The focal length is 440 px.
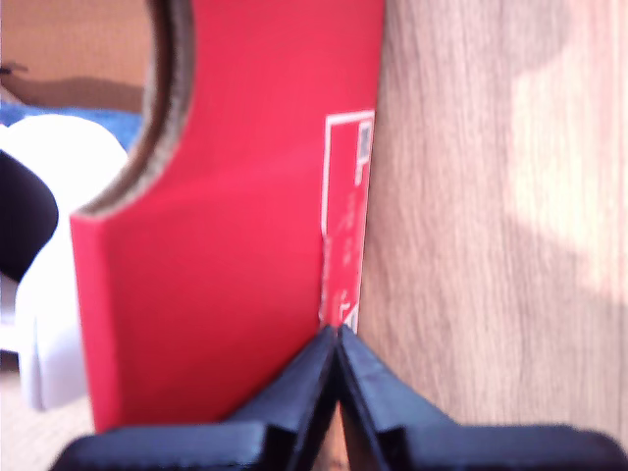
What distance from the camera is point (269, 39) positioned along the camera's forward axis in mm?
75

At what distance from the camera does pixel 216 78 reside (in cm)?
6.4

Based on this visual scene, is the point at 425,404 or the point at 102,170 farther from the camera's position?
the point at 102,170

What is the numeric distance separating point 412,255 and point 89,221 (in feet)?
0.39

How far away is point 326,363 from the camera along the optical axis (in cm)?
10.6

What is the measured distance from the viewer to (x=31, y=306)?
77 millimetres

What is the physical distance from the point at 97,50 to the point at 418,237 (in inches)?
6.06

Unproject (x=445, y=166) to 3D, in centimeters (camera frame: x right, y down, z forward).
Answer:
(3.9, -2.5, 14.3)

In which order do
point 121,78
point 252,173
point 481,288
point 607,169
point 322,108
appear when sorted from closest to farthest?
point 252,173, point 322,108, point 607,169, point 481,288, point 121,78

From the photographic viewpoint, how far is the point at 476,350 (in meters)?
0.15

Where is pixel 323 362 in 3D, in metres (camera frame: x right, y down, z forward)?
(0.000, 0.028, 0.105)

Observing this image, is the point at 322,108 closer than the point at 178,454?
No

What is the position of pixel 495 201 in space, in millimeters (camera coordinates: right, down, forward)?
(54, -14, 140)

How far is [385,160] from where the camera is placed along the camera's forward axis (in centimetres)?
15.1

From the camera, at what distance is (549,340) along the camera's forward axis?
14.5 cm

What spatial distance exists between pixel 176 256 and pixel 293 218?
0.04 meters

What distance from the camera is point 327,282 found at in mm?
122

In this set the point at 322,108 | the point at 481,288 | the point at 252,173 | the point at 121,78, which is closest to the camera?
the point at 252,173

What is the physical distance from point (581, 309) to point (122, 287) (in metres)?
0.13

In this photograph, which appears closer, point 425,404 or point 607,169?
point 425,404

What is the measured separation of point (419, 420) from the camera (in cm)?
8.0

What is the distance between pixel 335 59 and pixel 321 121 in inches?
0.59
